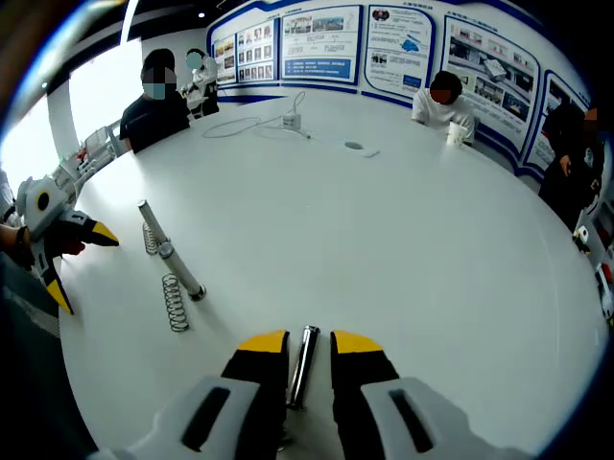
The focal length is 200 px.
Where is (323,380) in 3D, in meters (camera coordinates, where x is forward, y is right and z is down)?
(0.107, 0.009, 0.094)

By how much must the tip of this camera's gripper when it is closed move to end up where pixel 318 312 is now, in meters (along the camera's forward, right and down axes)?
(0.017, 0.001, -0.005)

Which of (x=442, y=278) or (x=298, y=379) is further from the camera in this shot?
(x=442, y=278)

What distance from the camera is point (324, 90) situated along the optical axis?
6.421ft

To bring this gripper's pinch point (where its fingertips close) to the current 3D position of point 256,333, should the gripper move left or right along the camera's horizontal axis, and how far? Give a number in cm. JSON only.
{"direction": "left", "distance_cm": 4.3}

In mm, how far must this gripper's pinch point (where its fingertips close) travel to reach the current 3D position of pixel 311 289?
37

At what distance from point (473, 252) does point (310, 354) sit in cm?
21.9

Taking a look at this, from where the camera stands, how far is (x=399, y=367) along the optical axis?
4.38 inches

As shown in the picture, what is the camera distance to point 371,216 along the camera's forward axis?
0.727 ft

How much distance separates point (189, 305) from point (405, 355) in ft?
0.567

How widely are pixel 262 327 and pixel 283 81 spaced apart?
305.9cm

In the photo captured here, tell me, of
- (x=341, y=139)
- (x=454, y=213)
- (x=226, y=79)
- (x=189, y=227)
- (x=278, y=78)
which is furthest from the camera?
(x=226, y=79)

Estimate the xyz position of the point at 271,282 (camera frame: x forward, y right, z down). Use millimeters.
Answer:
(160, -31, 37)

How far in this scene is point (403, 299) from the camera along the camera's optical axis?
0.493ft

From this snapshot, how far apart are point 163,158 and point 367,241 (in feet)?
1.542

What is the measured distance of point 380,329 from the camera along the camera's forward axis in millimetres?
133

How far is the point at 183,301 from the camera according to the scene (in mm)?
140

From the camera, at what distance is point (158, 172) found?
30.3cm

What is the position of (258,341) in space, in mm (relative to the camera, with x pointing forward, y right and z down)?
(91, -27, 54)

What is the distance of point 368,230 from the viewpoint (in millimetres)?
206

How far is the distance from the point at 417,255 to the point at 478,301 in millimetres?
86

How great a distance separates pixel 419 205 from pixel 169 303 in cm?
30.6

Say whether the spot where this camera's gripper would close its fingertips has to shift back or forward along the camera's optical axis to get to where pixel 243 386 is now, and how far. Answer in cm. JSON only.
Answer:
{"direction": "back", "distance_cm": 7.0}

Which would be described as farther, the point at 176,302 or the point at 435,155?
the point at 435,155

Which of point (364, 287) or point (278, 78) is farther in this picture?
point (278, 78)

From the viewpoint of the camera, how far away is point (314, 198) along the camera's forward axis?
0.240 meters

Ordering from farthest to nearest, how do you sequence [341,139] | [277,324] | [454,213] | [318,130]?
1. [318,130]
2. [341,139]
3. [454,213]
4. [277,324]
